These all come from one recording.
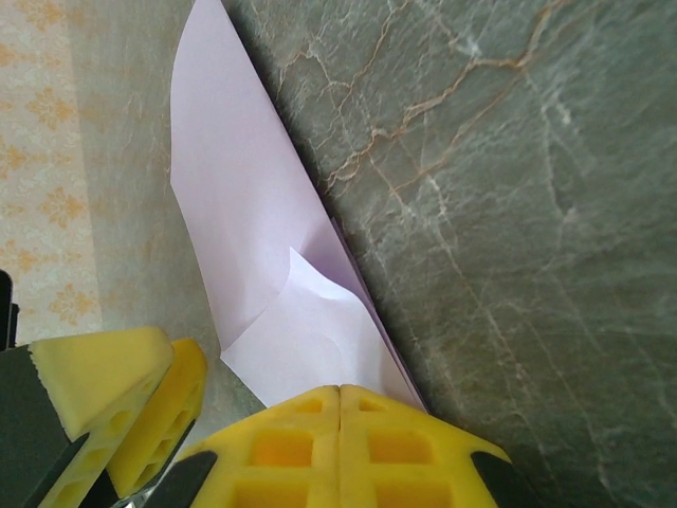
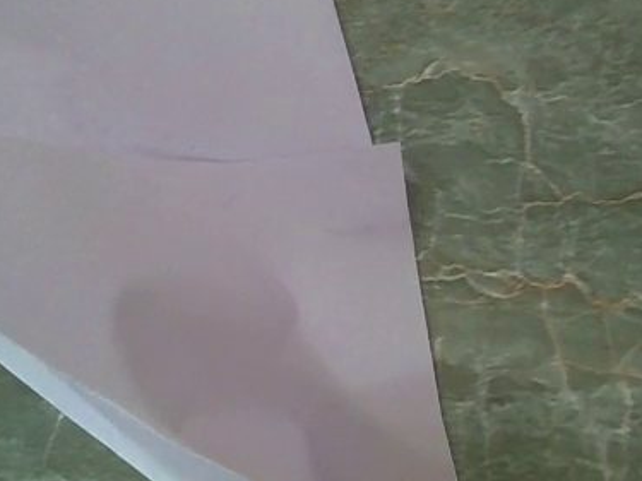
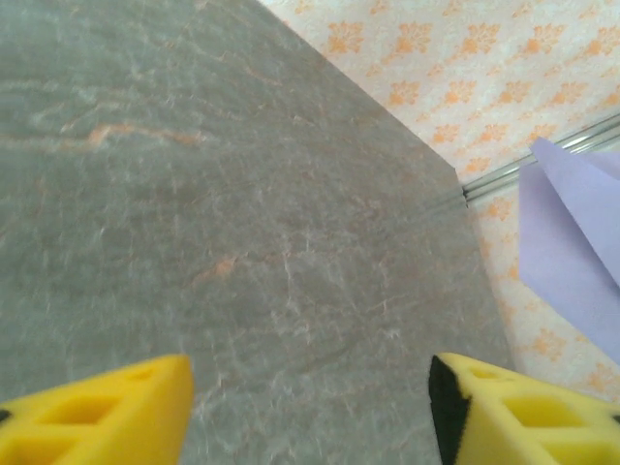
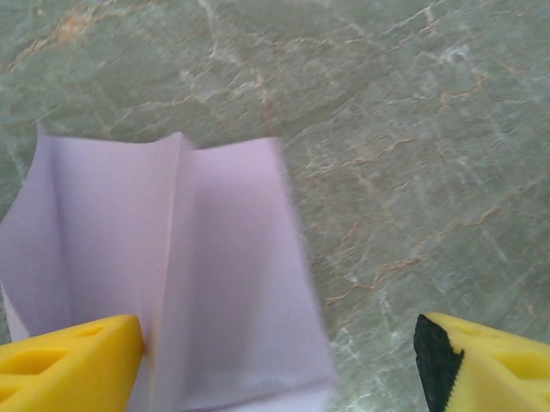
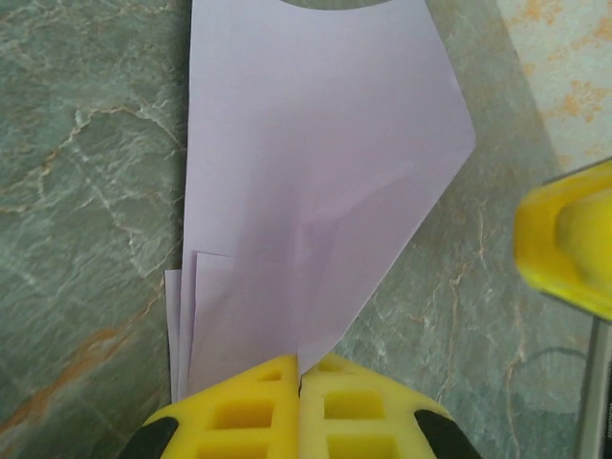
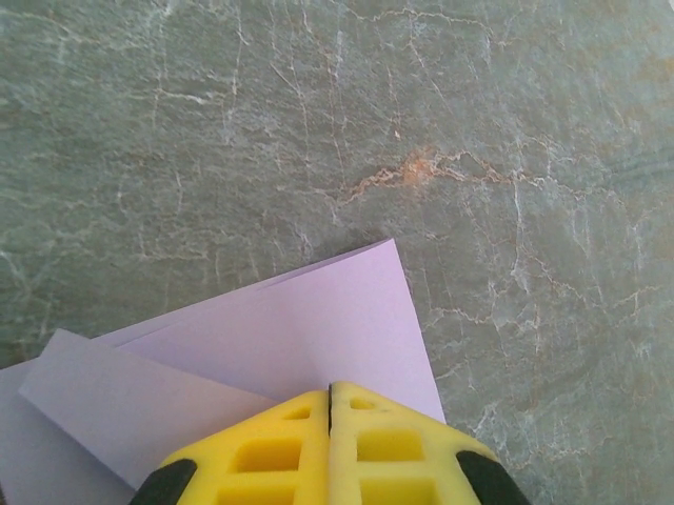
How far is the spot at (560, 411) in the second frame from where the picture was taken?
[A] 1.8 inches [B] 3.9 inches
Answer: B
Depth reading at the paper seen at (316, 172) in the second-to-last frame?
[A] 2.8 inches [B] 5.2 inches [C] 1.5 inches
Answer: B
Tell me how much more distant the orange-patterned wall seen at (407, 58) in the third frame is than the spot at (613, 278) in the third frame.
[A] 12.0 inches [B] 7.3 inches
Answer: A
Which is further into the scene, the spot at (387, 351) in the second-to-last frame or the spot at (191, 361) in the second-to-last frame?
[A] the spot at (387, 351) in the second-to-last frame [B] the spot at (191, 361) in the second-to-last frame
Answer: A
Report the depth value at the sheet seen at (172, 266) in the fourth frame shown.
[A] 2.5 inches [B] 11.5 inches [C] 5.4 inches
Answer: C
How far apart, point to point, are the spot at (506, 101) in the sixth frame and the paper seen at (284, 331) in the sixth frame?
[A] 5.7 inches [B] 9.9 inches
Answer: A
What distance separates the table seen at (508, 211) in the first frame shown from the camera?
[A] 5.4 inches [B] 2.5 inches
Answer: B
